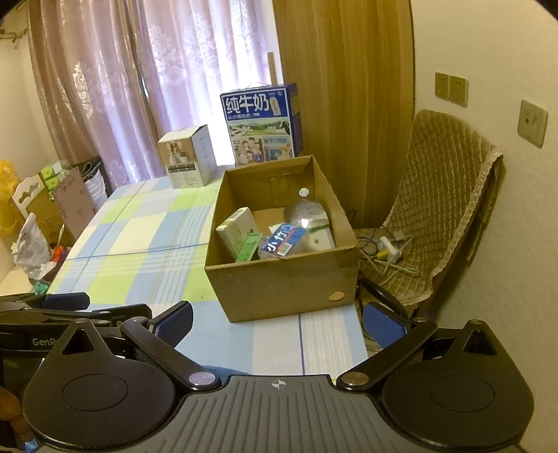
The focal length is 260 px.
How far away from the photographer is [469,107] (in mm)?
528

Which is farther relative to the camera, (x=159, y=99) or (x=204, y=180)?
(x=159, y=99)

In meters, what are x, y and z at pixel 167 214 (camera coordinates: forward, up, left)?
(0.739, 0.080, 0.332)

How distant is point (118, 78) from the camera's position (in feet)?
4.142

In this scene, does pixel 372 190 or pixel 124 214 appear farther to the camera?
pixel 372 190

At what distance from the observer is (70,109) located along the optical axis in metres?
1.348

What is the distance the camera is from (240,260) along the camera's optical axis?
42.9 centimetres

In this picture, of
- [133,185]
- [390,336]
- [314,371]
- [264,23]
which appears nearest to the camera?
[390,336]

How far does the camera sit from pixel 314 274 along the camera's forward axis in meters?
0.362

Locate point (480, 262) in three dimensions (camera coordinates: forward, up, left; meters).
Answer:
(0.626, -0.067, -0.623)

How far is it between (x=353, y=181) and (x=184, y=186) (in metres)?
0.669

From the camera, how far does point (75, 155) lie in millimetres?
1611

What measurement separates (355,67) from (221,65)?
39.99 inches

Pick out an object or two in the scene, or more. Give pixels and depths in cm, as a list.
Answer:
- tan quilted cover (443, 209): 68.3 cm

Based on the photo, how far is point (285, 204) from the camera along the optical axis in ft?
2.200

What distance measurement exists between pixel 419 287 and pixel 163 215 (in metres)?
0.872

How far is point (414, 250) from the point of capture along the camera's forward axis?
2.896 ft

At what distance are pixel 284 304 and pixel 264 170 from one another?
1.117ft
